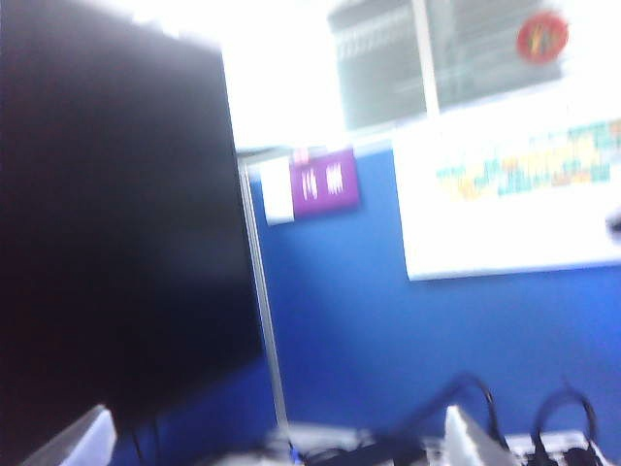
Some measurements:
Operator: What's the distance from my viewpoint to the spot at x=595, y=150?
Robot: about 503 mm
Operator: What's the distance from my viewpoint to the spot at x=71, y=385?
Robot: about 326 mm
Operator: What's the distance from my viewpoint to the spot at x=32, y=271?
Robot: about 307 mm
